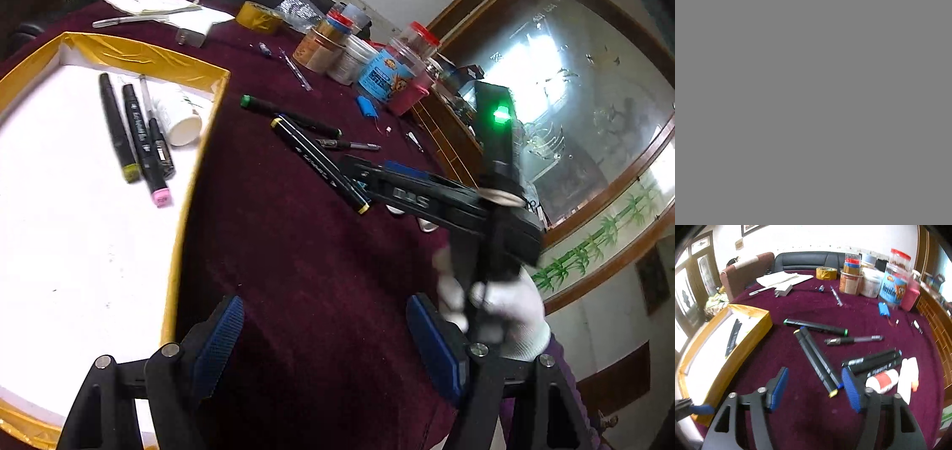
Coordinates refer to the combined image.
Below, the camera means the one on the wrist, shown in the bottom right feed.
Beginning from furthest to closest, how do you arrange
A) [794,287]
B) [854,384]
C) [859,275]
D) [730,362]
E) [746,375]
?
1. [794,287]
2. [859,275]
3. [746,375]
4. [730,362]
5. [854,384]

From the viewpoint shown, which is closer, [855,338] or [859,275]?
[855,338]

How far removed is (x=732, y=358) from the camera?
0.501ft

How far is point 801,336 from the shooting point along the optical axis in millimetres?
210

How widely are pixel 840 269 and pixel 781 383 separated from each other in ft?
4.622

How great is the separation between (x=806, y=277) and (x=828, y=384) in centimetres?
50.6

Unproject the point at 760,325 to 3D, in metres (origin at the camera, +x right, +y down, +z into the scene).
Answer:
(-0.114, -0.037, 0.206)

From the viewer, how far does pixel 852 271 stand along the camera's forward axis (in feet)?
0.934

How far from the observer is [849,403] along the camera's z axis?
14.2 centimetres

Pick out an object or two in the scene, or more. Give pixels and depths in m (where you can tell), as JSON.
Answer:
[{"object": "white tube", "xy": [908, 377]}, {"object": "gel pen", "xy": [853, 340], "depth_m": 0.213}, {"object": "blue-tipped black marker", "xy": [821, 358], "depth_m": 0.180}, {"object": "tape roll", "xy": [826, 273], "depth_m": 0.426}, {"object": "charger", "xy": [783, 291], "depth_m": 0.336}, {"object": "red-labelled white bottle", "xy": [882, 380], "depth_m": 0.129}]

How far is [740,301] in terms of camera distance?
14.01 inches

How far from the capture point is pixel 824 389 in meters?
0.159

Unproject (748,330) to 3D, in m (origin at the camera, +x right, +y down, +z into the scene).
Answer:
(-0.170, -0.030, 0.237)

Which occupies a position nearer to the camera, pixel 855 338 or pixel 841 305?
pixel 855 338

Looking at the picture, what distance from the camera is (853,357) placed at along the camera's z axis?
19.5cm

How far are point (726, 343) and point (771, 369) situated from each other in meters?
0.166

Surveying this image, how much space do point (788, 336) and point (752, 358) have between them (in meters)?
0.093

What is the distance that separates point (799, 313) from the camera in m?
0.281
